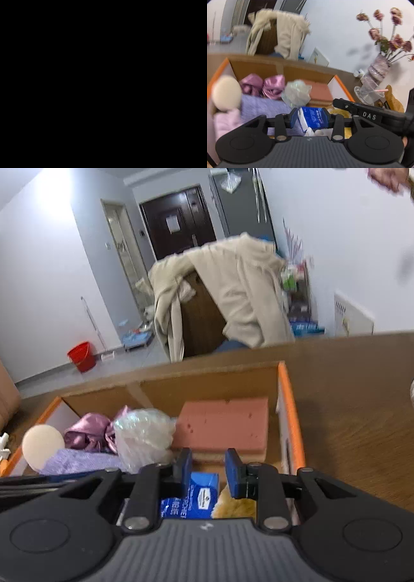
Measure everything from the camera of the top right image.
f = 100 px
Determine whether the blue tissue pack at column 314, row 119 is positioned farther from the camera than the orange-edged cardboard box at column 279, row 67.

no

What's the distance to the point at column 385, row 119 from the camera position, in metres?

0.090

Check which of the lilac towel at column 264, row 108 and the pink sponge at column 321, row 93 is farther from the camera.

pink sponge

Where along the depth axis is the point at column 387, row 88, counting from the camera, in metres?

0.401

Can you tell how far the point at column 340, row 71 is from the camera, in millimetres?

546

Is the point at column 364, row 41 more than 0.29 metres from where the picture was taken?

yes

